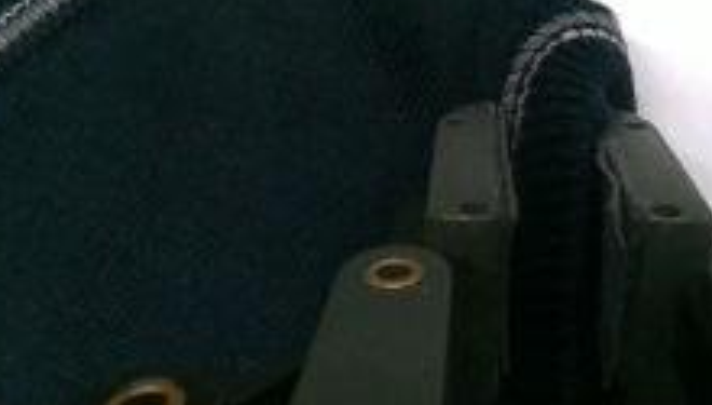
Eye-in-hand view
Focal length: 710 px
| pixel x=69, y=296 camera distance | 110 mm. |
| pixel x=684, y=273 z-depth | 73 mm. |
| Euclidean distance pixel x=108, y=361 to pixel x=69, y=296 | 11 mm. |
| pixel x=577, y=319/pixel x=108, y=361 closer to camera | Pixel x=577, y=319. |
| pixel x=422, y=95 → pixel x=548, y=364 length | 50 mm. |
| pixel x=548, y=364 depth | 86 mm. |
